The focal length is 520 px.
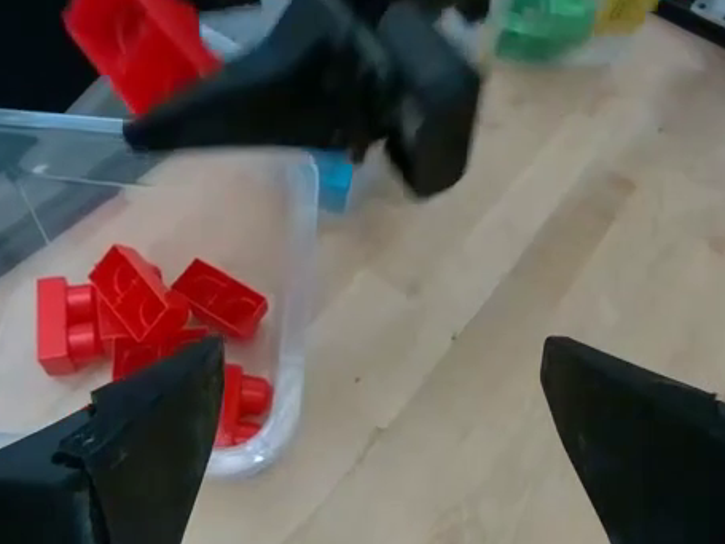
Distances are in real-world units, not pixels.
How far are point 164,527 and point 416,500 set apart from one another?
1.000ft

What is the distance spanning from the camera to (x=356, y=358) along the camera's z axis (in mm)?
398

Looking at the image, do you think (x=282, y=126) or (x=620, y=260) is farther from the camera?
(x=620, y=260)

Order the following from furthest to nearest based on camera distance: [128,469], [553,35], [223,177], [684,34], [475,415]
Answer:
[684,34]
[553,35]
[223,177]
[475,415]
[128,469]

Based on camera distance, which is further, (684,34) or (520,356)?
(684,34)

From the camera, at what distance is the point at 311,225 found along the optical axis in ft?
0.907

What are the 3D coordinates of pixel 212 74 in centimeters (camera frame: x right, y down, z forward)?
(-5.0, -6.6, 17.0)

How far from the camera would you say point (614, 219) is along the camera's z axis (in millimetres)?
500

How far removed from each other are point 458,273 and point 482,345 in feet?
0.218

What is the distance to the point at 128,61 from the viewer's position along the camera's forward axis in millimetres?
184

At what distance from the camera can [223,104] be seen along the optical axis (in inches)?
6.72

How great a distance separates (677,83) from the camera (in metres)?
0.615

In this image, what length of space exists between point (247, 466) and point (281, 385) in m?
0.037

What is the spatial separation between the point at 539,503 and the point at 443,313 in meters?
0.153

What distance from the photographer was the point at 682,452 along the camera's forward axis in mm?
70

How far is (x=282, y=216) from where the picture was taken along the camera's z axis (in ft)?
1.494

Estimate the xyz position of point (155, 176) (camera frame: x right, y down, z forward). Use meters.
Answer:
(-0.189, -0.087, 0.460)

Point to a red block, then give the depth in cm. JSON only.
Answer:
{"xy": [141, 43], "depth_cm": 18.0}
